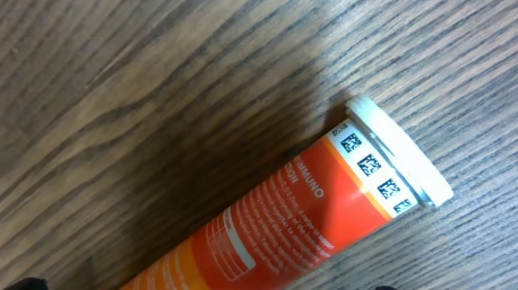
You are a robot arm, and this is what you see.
1. From the image, estimate how long the white cap really is.
Options: 3 cm | 1 cm | 2 cm | 5 cm
3 cm
2. Range to the container?
Options: 1 cm | 9 cm | 5 cm | 2 cm
9 cm
3. Where along the depth axis is the white cap, counting from the camera?
Options: 8 cm | 6 cm
8 cm
